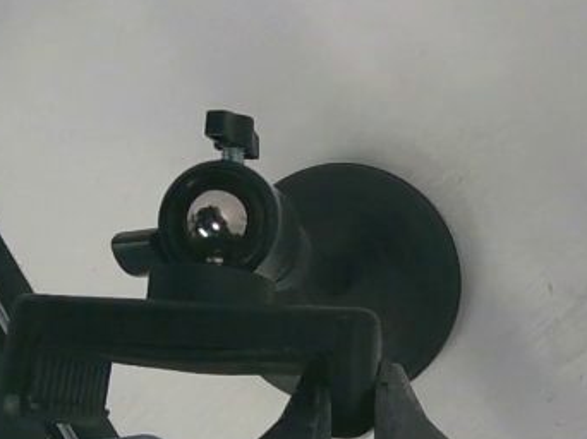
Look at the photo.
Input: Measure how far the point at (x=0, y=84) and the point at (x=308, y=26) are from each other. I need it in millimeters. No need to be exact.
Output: 208
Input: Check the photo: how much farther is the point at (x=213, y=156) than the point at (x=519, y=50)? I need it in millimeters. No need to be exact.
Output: 59
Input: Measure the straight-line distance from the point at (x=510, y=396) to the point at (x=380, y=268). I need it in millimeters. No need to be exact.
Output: 82
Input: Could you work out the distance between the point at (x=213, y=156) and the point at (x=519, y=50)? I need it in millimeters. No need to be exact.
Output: 164
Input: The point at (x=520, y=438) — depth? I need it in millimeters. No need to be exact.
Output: 275
